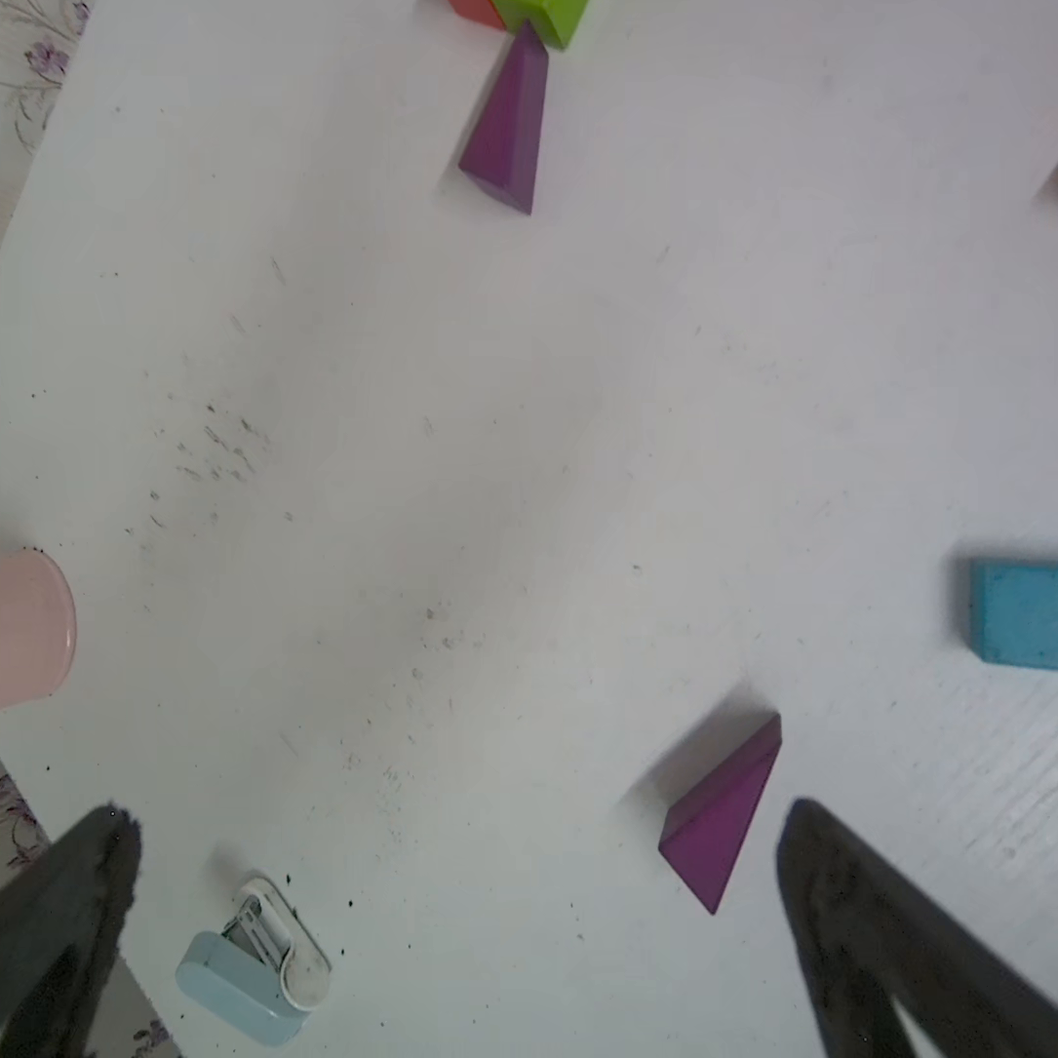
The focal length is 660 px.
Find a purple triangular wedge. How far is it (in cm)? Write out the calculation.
Position in the image: (504, 141)
Opposite edges: (494, 196), (512, 40)
Span in pixels = √((512 - 494)² + (196 - 40)²) = 157 px
Actual span ≈ 6.4 cm
Distance = focal length · actual span / span in pixels = 660 · 6.4 / 157 = 26.9 cm
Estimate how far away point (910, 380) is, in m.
0.227
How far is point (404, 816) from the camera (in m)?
0.310
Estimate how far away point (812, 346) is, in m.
0.240
